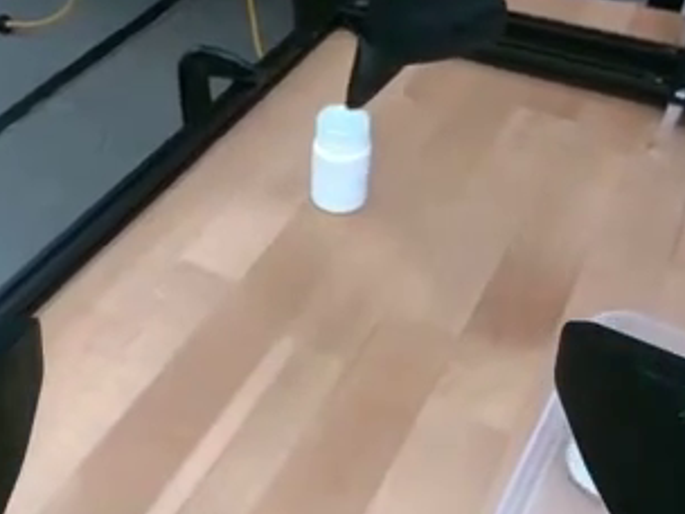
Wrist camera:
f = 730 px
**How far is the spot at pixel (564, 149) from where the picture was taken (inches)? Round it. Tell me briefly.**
The camera is separated from the spot at pixel (564, 149) by 24 in.

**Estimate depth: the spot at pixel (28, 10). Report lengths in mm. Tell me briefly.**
In this image, the depth of the spot at pixel (28, 10) is roughly 2668 mm.

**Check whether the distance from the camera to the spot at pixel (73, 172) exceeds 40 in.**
yes

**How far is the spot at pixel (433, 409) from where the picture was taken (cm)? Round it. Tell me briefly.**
In camera coordinates, the spot at pixel (433, 409) has a depth of 43 cm.

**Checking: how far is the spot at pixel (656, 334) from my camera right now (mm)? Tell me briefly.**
The spot at pixel (656, 334) has a depth from the camera of 478 mm.

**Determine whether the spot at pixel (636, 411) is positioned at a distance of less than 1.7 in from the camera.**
no

